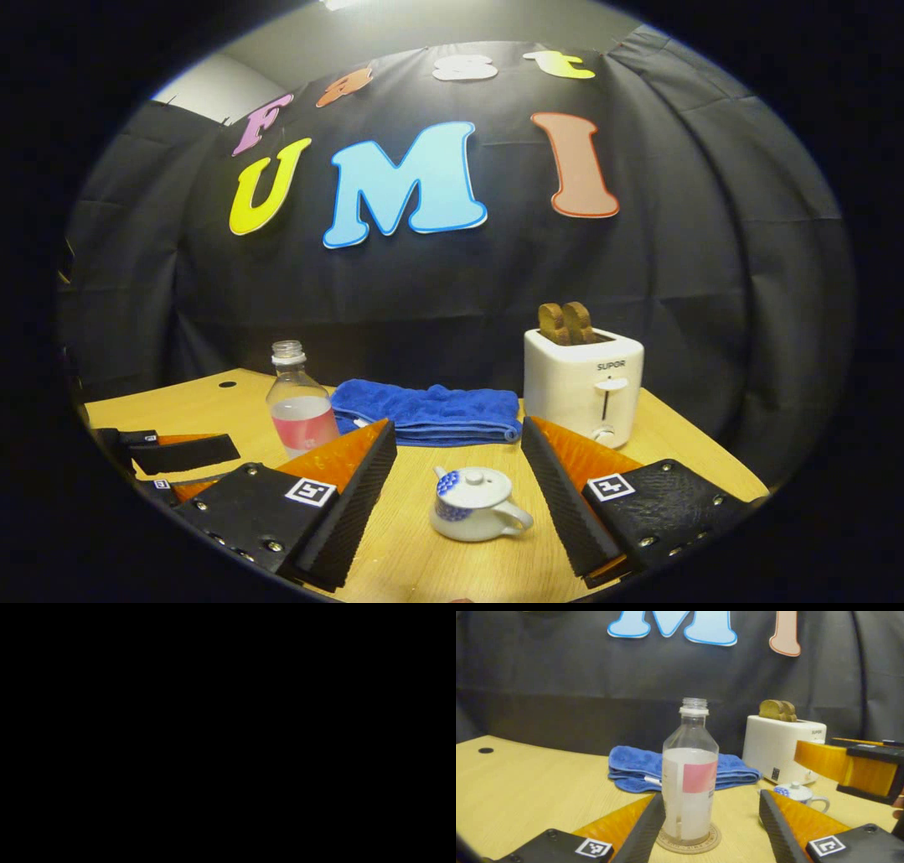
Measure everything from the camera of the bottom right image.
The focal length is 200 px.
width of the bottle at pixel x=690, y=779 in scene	56 millimeters
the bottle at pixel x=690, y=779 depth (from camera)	192 millimeters
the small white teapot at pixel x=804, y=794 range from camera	243 millimeters
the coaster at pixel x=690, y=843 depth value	206 millimeters
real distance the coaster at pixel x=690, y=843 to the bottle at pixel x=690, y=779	113 millimeters
